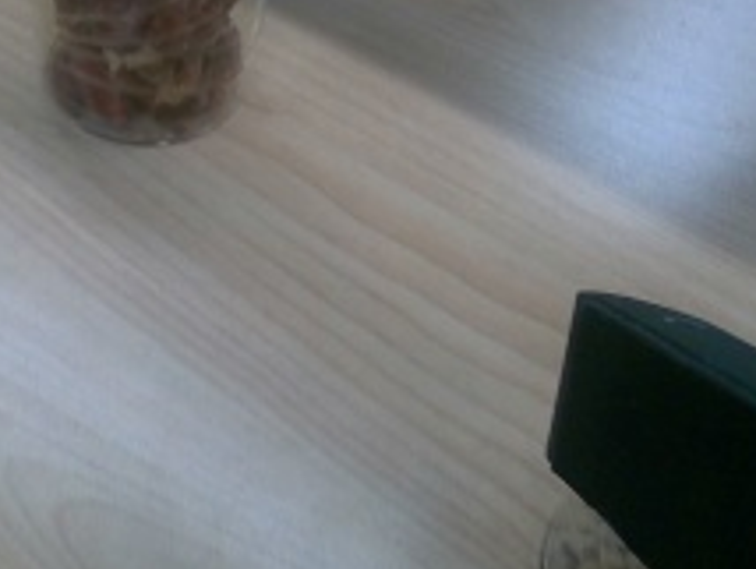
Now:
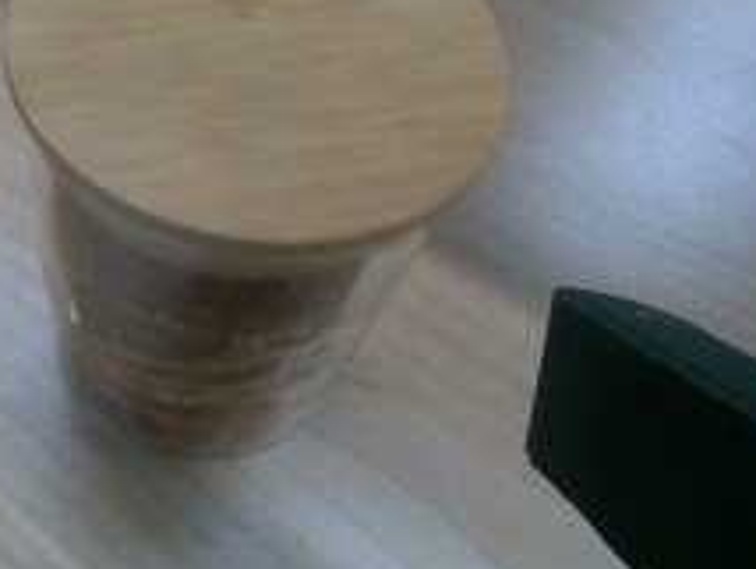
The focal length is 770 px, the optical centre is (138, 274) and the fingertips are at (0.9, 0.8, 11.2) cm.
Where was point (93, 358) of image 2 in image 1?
[64, 39]
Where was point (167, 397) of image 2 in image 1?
[114, 61]
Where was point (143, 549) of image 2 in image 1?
[101, 198]
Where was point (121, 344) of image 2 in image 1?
[81, 8]
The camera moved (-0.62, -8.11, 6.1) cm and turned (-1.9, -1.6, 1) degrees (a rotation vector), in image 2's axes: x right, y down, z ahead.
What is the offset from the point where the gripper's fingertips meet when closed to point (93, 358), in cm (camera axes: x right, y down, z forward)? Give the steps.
Same point in image 1: (64, 39)
Lens distortion: small
With the camera's turn undone = (64, 39) rotated by (1.9, 1.6, -1) degrees = (81, 13)
Parallax in y = 13 - 358 = -345 px
Pixels from centre = 13 - 274 = -261 px
Depth = (focal length * move down - pixels from centre * move ahead) / parallax = (770 * (-8.11) - (-261) * 6.1) / (-345) = (-6244.7 - (-1592.1)) / (-345) = -4652.6 / (-345) = 13.5 cm
Right of the camera = (x - centre x) * depth / focal length = (93 - 138) * 13.5 / 770 = -0.8 cm
Down from the camera = (y - centre y) * depth / focal length = (358 - 274) * 13.5 / 770 = 1.5 cm
From the fingertips = (right, down, depth) - fingertips = (-0.8, 1.5, 13.5) - (0.9, 0.8, 11.2) = (-1.7, 0.7, 2.3) cm
Between the fingers? no
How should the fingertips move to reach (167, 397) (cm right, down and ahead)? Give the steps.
Same point in image 1: (114, 61)
Lens distortion: small
With the camera's turn undone = (114, 61) rotated by (1.9, 1.6, -1) degrees = (131, 34)
Parallax in y = 34 - 397 = -363 px
Pixels from centre = 34 - 274 = -240 px
Depth = (focal length * move down - pixels from centre * move ahead) / parallax = (770 * (-8.11) - (-240) * 6.1) / (-363) = (-6244.7 - (-1464)) / (-363) = -4780.7 / (-363) = 13.2 cm
Right of the camera = (x - centre x) * depth / focal length = (167 - 138) * 13.2 / 770 = 0.5 cm
Down from the camera = (y - centre y) * depth / focal length = (397 - 274) * 13.2 / 770 = 2.1 cm
From the fingertips = (right, down, depth) - fingertips = (0.5, 2.1, 13.2) - (0.9, 0.8, 11.2) = (-0.4, 1.3, 2.0) cm
Between the fingers? no
